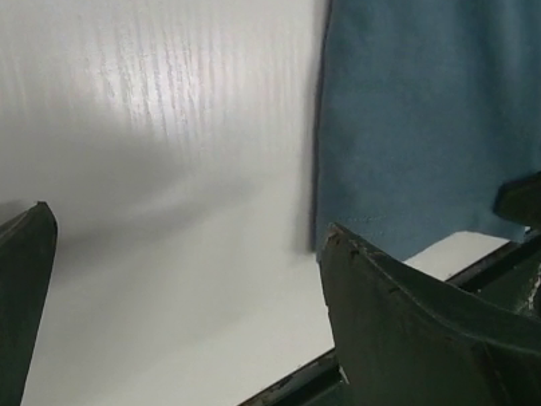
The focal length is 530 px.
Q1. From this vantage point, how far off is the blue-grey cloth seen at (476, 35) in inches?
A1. Approx. 8.3 in.

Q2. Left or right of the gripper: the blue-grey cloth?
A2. Right.

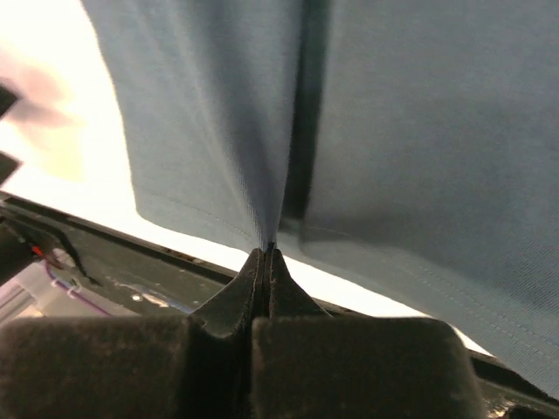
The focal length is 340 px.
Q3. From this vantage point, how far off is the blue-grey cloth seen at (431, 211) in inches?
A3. Approx. 5.0 in.

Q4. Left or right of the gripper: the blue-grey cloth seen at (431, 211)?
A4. Right.

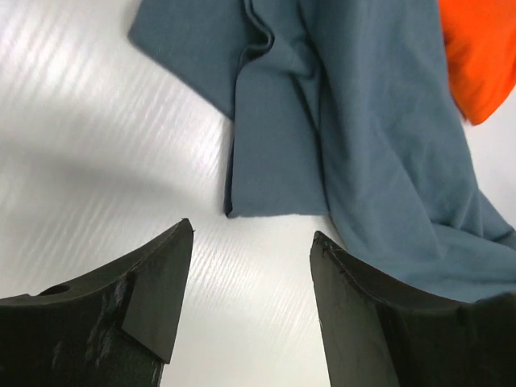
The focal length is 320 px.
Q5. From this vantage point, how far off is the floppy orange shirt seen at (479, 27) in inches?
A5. Approx. 10.3 in.

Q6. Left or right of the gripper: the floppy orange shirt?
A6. Right.

